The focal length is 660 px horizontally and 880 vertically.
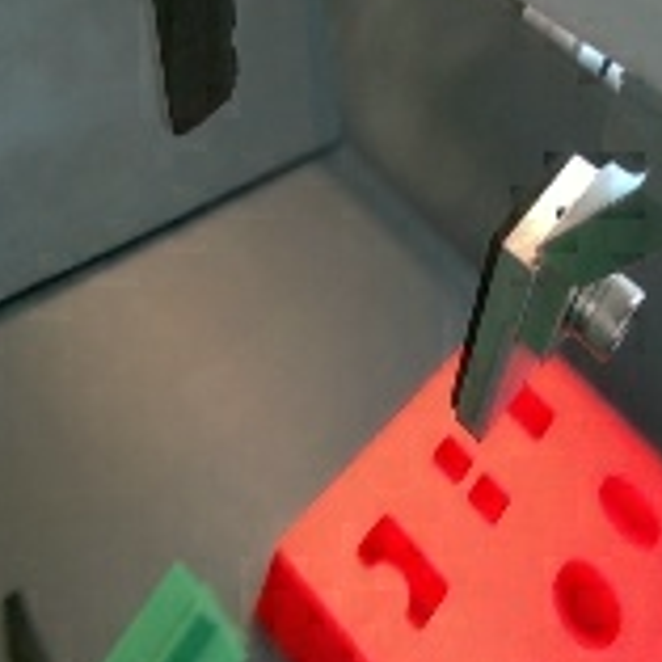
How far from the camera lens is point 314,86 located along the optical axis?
1.927 ft

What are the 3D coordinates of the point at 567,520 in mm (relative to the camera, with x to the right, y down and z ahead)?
(131, 79, 370)

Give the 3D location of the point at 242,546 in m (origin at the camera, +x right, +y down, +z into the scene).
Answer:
(-0.049, 0.089, 0.357)

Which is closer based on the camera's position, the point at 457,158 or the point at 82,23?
the point at 82,23

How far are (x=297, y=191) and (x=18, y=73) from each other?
0.741ft

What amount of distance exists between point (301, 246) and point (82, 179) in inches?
6.57

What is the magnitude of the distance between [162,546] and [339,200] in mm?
295

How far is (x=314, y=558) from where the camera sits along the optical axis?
12.10 inches

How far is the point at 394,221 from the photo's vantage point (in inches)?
22.47

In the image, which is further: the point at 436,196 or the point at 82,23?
the point at 436,196

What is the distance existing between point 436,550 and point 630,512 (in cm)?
14.7

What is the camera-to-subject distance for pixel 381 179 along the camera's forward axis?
1.951 feet

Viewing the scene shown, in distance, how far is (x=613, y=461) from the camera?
0.410 meters

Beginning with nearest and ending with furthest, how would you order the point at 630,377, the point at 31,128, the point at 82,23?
the point at 31,128 → the point at 82,23 → the point at 630,377

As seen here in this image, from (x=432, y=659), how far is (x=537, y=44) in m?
0.363

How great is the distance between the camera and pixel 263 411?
412 millimetres

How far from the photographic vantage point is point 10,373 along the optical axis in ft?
1.210

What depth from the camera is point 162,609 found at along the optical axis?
0.699 ft

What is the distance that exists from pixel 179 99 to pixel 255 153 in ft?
1.266

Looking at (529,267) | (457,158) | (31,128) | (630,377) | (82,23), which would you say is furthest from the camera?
(457,158)

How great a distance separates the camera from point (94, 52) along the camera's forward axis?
43.9 cm

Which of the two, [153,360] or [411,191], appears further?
[411,191]

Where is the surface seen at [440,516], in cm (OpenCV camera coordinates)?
(5.7, 7.3, 34.5)
